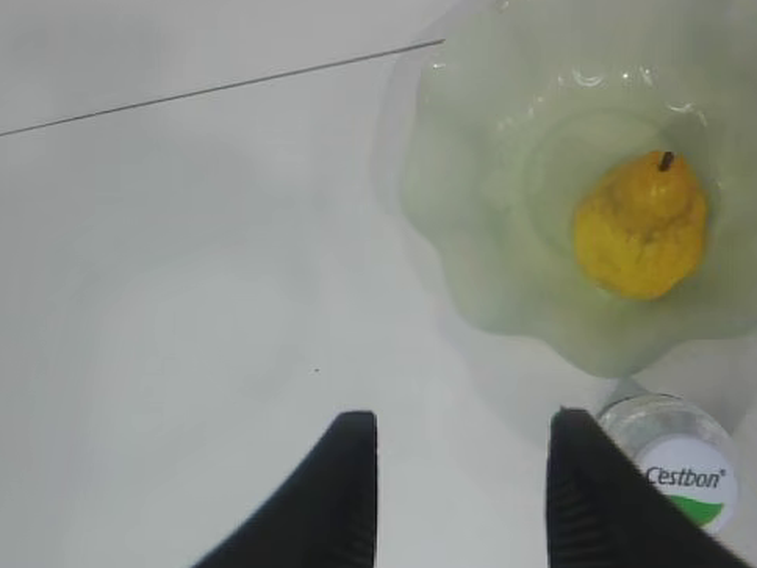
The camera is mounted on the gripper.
In the left-right direction, the bottle is displaced from the claw by 6.9 centimeters to the right.
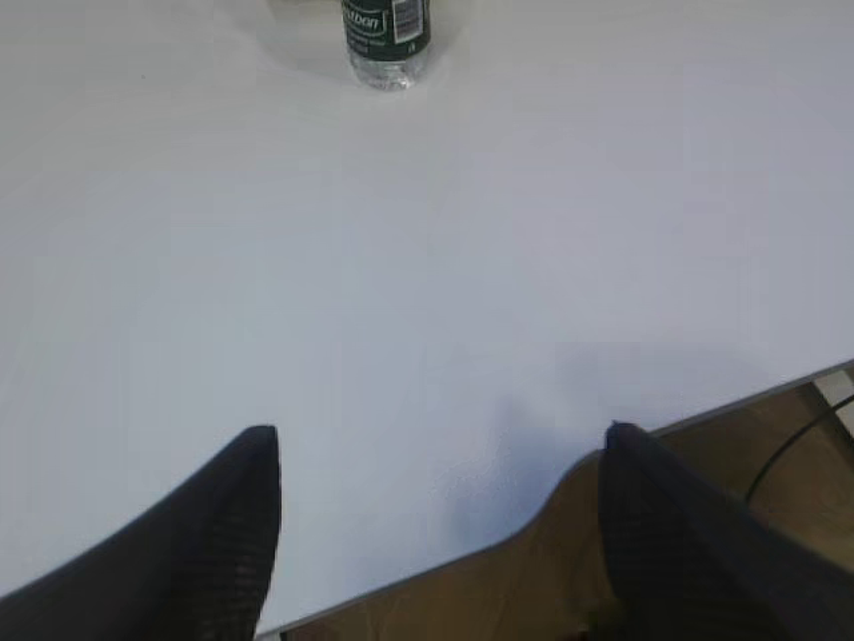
In the left-right direction, the bottle is displaced from the claw by 3.0 centimeters to the left.
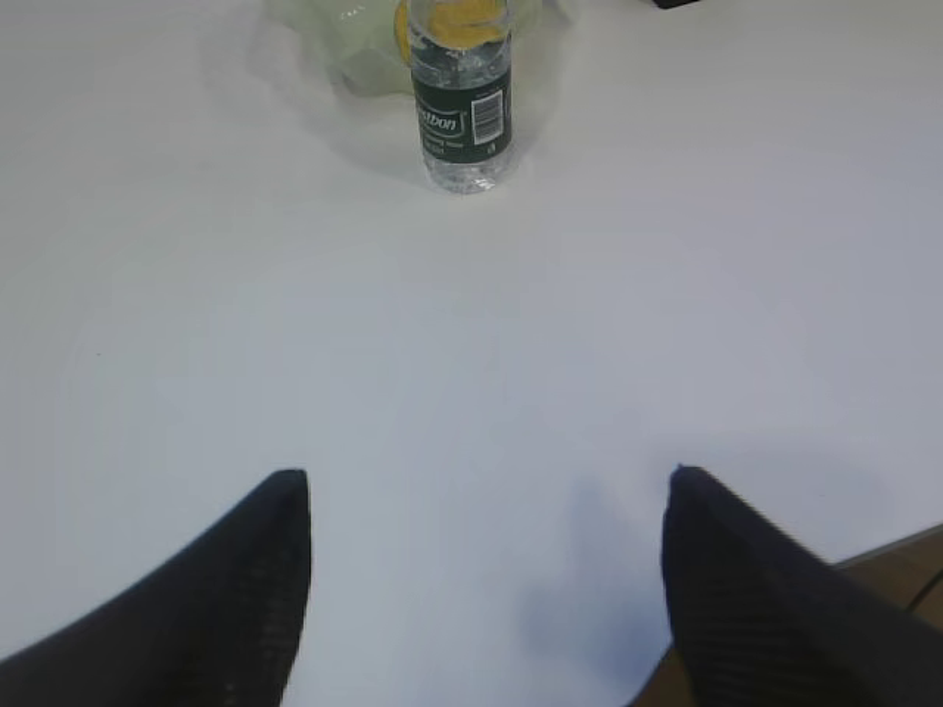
In the left-right direction, the bottle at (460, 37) is displaced from the claw by 1.0 centimeters to the left.
